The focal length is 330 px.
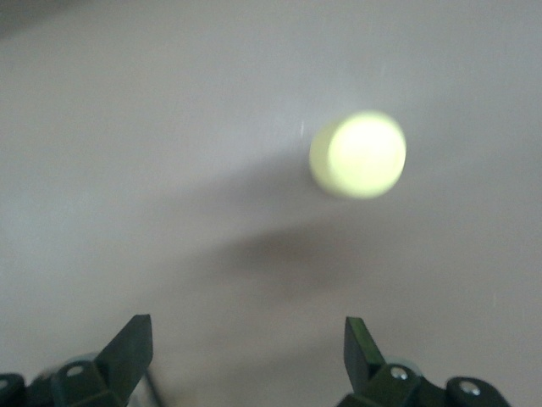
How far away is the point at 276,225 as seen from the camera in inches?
13.20

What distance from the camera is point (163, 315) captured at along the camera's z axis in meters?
0.357

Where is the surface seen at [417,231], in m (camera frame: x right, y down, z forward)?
(0.145, 0.026, 0.329)

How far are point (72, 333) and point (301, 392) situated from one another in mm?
266

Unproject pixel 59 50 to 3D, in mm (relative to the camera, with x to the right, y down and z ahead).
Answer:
(-210, -152, 319)

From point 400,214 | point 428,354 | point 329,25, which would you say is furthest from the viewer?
point 428,354

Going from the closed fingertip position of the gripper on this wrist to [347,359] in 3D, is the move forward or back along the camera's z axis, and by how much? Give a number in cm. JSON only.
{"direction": "back", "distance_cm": 2.2}

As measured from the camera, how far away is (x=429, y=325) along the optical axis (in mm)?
343

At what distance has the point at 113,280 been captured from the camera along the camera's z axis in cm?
35.4

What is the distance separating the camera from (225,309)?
0.353 m

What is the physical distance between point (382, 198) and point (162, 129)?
230mm

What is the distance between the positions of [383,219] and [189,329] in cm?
23.9

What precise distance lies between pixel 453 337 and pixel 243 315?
22.4cm

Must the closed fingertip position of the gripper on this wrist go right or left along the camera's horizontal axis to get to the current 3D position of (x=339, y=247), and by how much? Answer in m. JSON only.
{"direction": "right", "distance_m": 0.078}

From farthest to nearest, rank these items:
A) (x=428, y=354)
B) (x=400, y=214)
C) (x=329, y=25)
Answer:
(x=428, y=354)
(x=400, y=214)
(x=329, y=25)

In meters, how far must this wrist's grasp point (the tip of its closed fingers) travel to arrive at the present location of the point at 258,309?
0.194

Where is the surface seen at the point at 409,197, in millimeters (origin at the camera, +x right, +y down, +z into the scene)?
(135, -8, 324)

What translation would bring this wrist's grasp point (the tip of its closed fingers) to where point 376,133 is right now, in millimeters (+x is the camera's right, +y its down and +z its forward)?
(85, -111, 70)

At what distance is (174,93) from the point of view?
0.320 meters

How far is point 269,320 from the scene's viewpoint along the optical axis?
0.352 m

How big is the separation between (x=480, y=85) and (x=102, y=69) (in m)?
0.364

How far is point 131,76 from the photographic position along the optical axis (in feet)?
1.047

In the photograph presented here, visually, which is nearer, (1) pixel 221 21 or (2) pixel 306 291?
(1) pixel 221 21

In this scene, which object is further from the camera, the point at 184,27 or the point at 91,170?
the point at 91,170

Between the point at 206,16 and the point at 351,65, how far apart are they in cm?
14.4

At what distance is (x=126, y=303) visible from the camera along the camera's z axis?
358 mm
